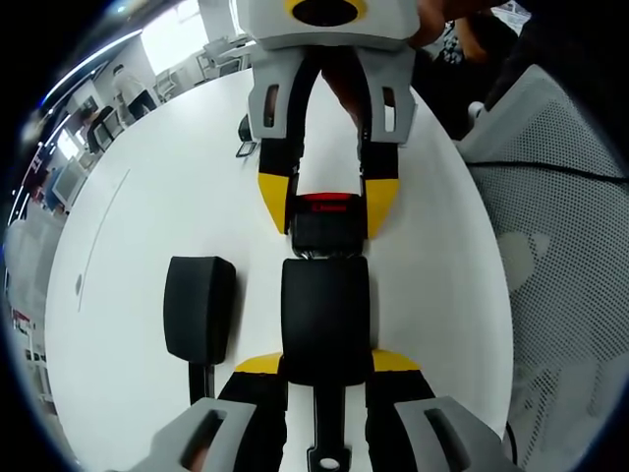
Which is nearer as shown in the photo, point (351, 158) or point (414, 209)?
point (414, 209)

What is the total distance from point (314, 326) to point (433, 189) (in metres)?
0.157

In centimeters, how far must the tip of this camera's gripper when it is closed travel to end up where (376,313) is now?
3.8

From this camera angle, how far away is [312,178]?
0.581 ft

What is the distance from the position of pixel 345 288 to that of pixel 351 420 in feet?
0.293

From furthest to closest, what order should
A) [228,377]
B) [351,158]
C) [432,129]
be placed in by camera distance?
[432,129], [351,158], [228,377]

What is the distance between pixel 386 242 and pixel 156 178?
306 mm

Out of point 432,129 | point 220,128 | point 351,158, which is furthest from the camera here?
point 220,128

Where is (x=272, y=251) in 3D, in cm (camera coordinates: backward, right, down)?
(-15.1, -3.9, -0.1)

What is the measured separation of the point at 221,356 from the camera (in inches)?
4.48

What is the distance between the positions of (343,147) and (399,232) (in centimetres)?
10.9

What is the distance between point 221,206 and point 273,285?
94mm

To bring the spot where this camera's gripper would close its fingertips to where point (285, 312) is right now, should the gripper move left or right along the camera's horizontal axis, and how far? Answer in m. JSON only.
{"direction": "left", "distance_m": 0.024}

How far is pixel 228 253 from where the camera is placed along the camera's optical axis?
0.500 feet

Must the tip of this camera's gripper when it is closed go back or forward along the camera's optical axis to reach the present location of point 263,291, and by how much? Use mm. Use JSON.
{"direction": "forward", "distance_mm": 23}

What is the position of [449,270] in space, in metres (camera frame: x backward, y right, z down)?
(-0.136, 0.093, 0.014)

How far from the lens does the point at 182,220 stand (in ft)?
0.561

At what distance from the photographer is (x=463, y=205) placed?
15.9cm

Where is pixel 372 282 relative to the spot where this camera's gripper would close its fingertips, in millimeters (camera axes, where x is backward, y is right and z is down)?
(-22, 29, -38)

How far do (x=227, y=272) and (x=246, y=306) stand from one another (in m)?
0.027

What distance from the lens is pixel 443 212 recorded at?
0.156 meters

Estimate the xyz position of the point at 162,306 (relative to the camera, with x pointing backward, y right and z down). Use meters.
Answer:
(-0.137, -0.142, 0.047)

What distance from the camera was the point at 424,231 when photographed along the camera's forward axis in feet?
0.492

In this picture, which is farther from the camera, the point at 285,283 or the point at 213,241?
the point at 213,241

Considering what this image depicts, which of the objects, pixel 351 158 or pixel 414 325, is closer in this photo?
pixel 414 325

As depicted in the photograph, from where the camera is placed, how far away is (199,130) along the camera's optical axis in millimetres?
247

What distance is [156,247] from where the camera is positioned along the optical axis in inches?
6.37
